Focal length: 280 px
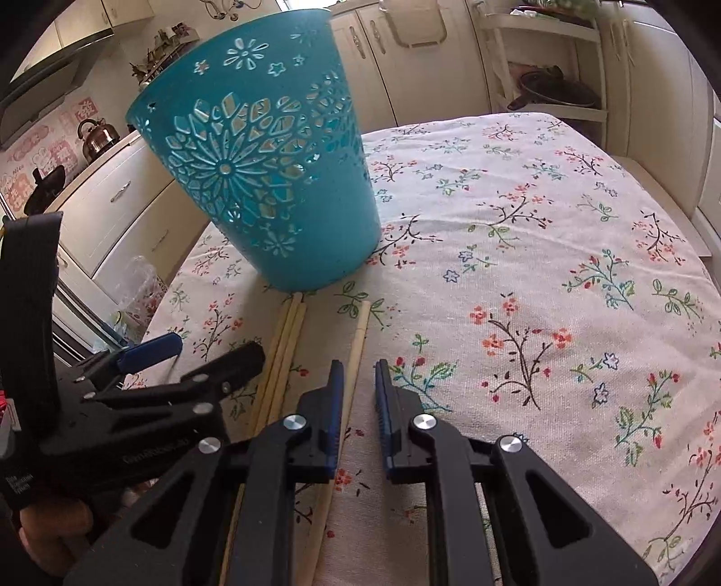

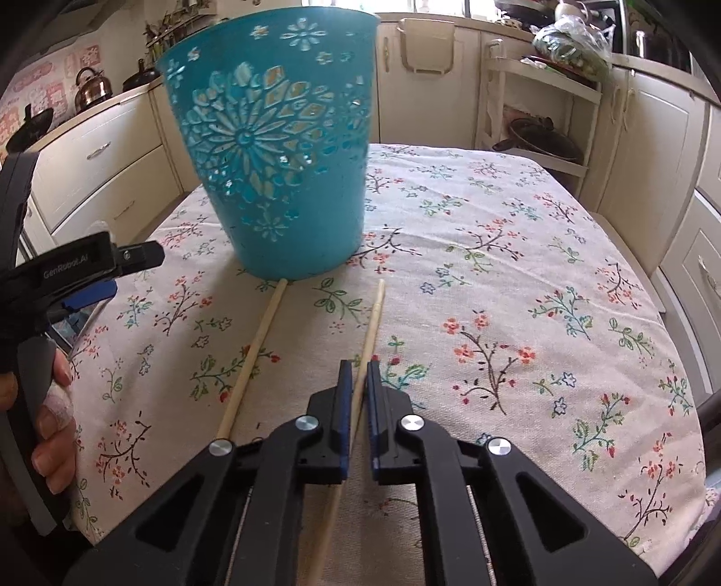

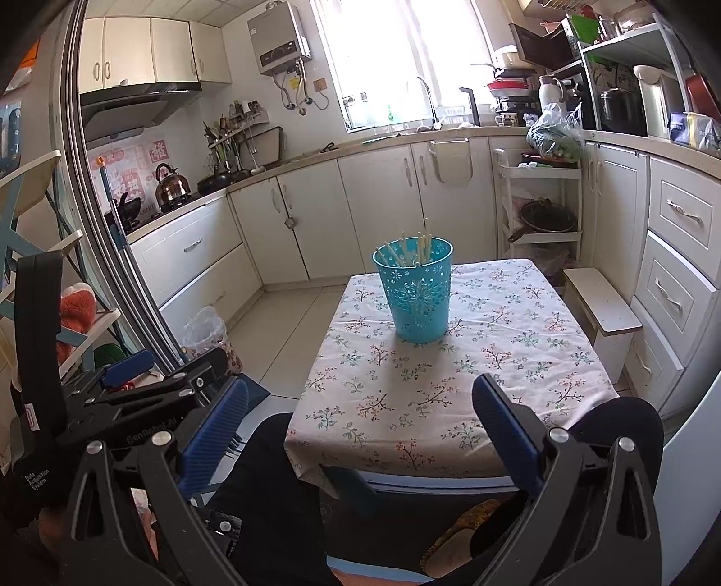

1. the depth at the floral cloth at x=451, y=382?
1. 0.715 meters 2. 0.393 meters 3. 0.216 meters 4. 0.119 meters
2
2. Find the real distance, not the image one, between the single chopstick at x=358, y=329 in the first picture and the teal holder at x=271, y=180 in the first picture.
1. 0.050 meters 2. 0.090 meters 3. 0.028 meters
2
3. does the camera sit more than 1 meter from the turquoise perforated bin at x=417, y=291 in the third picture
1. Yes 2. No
2
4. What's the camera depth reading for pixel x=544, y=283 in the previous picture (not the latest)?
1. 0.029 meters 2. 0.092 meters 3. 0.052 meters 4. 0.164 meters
4
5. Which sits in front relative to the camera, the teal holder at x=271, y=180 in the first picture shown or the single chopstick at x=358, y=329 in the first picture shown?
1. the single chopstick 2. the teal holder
2
